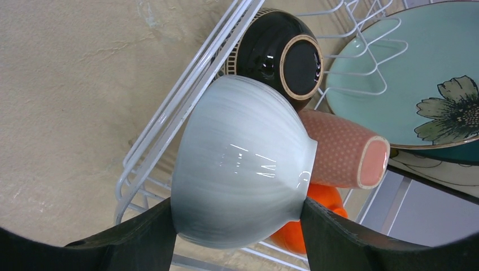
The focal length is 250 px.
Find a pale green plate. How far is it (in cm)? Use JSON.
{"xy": [423, 114], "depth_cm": 25.9}
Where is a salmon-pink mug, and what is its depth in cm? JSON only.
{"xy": [353, 149], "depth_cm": 20.9}
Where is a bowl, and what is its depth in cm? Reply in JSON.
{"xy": [247, 151], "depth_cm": 11.8}
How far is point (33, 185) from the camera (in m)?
0.189
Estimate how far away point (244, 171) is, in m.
0.117
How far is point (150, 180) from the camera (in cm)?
23.9
